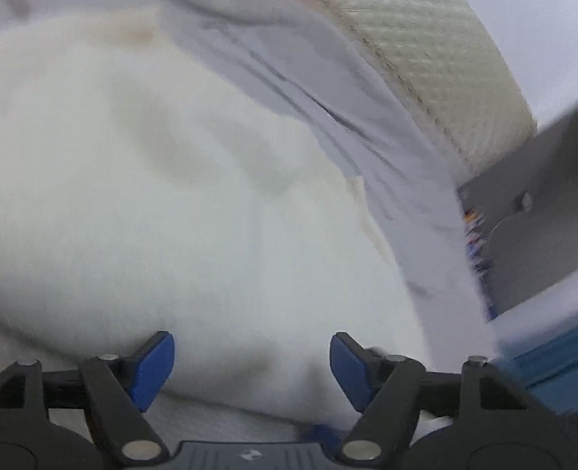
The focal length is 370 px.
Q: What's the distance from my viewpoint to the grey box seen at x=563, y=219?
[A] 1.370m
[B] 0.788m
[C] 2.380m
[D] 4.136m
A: A
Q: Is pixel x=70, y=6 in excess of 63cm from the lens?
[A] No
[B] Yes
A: A
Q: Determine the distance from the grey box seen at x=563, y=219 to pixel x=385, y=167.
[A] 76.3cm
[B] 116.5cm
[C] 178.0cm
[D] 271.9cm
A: B
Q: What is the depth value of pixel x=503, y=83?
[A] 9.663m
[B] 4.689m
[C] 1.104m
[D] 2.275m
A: C
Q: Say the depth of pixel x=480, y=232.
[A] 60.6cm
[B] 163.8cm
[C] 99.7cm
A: B
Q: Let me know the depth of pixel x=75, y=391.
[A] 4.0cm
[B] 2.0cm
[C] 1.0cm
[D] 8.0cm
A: D
